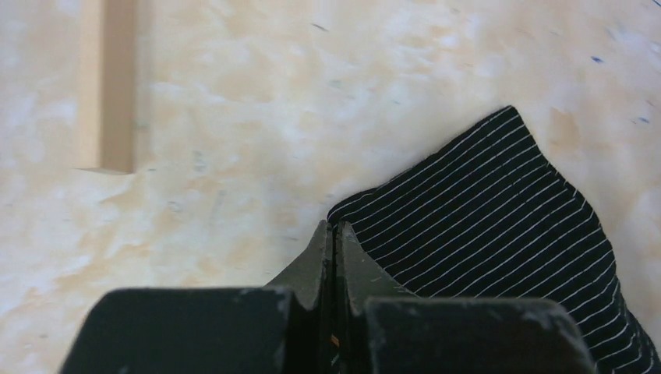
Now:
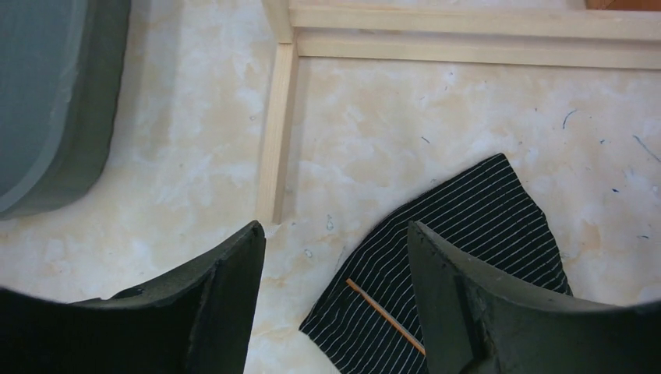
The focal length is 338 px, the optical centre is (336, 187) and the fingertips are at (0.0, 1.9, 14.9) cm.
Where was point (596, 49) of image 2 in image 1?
out of view
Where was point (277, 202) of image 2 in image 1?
[111, 142]
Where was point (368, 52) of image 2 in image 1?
out of view
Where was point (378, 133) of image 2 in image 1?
[253, 28]
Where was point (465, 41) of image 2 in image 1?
out of view
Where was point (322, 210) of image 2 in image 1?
[187, 146]
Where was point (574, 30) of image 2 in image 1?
out of view
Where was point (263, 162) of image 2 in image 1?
[80, 87]
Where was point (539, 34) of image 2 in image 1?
out of view
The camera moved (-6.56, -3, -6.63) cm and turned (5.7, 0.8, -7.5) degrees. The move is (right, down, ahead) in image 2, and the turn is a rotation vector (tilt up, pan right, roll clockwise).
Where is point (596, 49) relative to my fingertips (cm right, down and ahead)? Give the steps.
Match in image 1: out of view, so can't triangulate
Depth by eye ≈ 22.6 cm
Right of the camera ≈ 17.7 cm
Down from the camera ≈ -9.4 cm
From the fingertips = (right, down, depth) - fingertips = (17.7, -9.4, 22.6) - (0.0, 1.9, 14.9) = (17.7, -11.3, 7.7) cm
Between the fingers? no
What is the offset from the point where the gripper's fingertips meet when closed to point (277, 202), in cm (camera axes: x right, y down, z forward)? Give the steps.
Match in image 1: (111, 142)
Lens distortion: small
With the camera's turn undone = (111, 142) rotated by (-5.7, -0.8, 7.5) degrees = (113, 146)
Shift in x = 113 - 277 = -164 px
Pixels from centre = 113 - 336 = -223 px
Depth = (focal length · move right - pixels from centre · move ahead) / shift = (338 · (-6.56) - (-223) · (-6.63)) / (-164) = (-2217.28 - 1478.49) / (-164) = -3695.77 / (-164) = 22.5 cm
Right of the camera = (x - centre x) · depth / focal length = (277 - 336) · 22.5 / 338 = -3.9 cm
Down from the camera = (y - centre y) · depth / focal length = (202 - 187) · 22.5 / 338 = 1.0 cm
From the fingertips = (right, down, depth) - fingertips = (-3.9, 1.0, 22.5) - (0.0, 1.9, 14.9) = (-3.9, -0.9, 7.6) cm
Between the fingers? no
